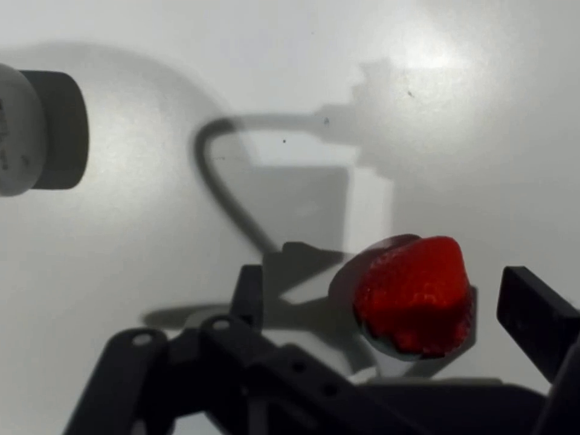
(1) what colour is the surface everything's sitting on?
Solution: white or light grey
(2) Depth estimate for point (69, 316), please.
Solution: Roughly 19.6cm.
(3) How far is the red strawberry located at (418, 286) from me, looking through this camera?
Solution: Roughly 15.7cm.
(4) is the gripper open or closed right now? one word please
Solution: open
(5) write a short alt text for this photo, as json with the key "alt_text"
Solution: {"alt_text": "a robot gripper reaching around a red strawberry-like object on a pale surface with shadows across it"}
